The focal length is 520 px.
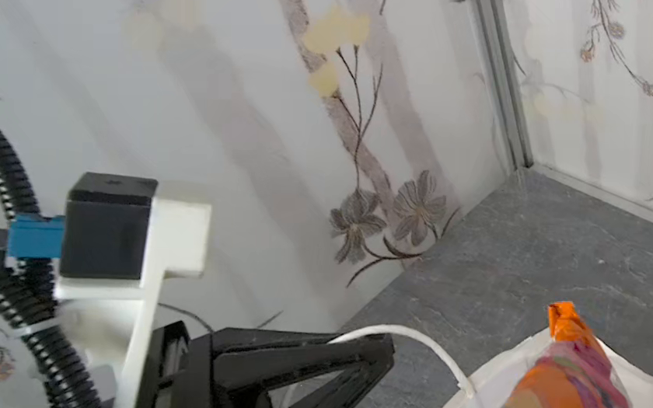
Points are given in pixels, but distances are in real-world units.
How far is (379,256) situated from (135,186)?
1.965 ft

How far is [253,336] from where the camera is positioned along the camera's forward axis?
27.8 centimetres

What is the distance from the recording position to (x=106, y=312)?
0.235m

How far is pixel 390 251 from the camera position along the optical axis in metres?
0.812

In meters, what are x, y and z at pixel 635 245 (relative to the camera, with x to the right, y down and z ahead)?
(0.400, 0.055, 0.614)

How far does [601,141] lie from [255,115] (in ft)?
1.527

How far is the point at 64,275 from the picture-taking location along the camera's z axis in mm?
225

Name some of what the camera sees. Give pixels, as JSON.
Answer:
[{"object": "cord handle", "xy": [413, 334]}]

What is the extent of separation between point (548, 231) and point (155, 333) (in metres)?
0.561

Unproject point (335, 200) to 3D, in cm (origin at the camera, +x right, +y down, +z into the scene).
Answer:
(1.9, -0.5, 73.6)

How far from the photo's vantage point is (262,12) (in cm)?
60.8

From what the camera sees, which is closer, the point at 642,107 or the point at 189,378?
the point at 189,378

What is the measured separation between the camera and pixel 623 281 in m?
0.587

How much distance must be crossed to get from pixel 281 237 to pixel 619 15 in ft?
1.615

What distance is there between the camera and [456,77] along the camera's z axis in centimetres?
75.5

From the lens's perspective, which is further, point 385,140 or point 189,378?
point 385,140

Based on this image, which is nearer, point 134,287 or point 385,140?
point 134,287

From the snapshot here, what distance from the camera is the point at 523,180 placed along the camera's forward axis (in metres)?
0.801
